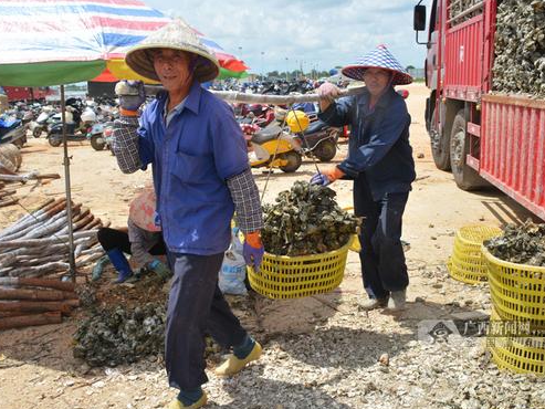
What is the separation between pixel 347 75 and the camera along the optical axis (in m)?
4.38

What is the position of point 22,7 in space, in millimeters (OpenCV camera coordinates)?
(-1989, -1570, 4255)

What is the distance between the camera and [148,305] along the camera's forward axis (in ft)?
13.8

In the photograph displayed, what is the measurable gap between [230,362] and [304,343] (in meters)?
0.64

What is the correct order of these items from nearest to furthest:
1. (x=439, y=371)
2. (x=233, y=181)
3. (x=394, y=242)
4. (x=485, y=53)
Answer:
(x=233, y=181), (x=439, y=371), (x=394, y=242), (x=485, y=53)

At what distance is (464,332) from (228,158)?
236cm

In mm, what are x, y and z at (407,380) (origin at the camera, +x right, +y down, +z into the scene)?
(852, 1114, 3342)

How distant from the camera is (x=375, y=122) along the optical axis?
3.97 meters

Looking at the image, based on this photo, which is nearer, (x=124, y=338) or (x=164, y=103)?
(x=164, y=103)

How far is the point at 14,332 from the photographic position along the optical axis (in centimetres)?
424

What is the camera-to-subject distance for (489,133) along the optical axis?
21.4ft

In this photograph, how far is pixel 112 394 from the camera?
3348 millimetres

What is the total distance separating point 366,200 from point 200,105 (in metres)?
1.99

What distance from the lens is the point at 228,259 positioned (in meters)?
4.52

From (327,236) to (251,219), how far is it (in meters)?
1.06

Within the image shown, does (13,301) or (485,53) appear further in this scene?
(485,53)

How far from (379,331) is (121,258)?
8.40 feet

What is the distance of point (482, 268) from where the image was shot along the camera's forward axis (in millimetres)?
4862

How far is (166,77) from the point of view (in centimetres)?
278

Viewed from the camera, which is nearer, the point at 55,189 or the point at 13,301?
the point at 13,301

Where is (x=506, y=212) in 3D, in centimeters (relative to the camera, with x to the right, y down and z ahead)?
(324, 12, 737)

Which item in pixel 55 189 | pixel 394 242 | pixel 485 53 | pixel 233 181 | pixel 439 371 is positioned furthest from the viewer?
pixel 55 189

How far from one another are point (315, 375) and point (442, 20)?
7.35 metres
